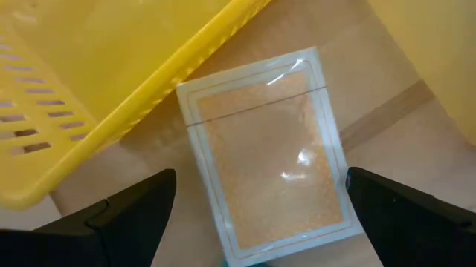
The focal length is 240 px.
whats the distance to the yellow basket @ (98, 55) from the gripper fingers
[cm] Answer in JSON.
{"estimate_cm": 10.3}
